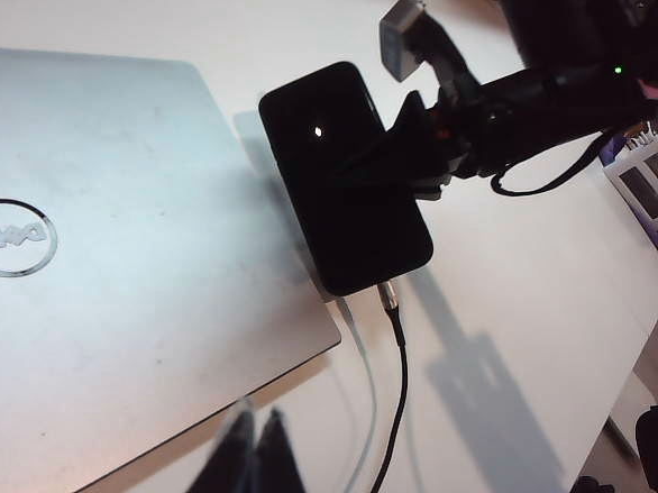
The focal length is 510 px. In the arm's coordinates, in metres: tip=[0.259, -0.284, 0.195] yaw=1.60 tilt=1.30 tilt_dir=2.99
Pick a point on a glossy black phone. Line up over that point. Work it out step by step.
Glossy black phone: pixel (362, 239)
Going straight down, the gripper lands: below the image
Gap right in the image ≈ 0.128 m
Gap up in the image ≈ 0.190 m
Image right, in the arm's axes = (cos(yaw), sin(yaw)) = (cos(1.60), sin(1.60)) = (-0.029, 1.000)
Image up, in the arm's axes = (-sin(yaw), cos(yaw)) = (-1.000, -0.029)
Move = gap right * image right + gap up * image up = 0.128 * (-0.029, 1.000) + 0.190 * (-1.000, -0.029) = (-0.194, 0.122) m
Target = tip + move = (0.259, -0.284) + (-0.194, 0.122) = (0.065, -0.162) m
Distance to move = sqrt((-0.194)^2 + 0.122^2) = 0.229 m
Lined up before moving (within 0.02 m)? 0.229 >= 0.02, so no
